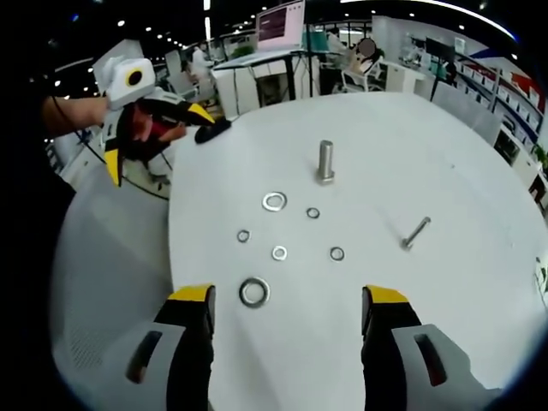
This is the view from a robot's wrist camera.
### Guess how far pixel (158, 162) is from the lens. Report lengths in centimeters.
91.5 cm

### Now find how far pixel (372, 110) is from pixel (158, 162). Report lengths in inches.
44.7 in

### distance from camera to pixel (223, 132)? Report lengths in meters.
0.431 m

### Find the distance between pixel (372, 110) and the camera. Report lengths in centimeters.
45.5 cm

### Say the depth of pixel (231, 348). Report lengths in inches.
5.5 in

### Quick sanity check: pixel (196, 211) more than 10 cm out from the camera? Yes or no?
Yes

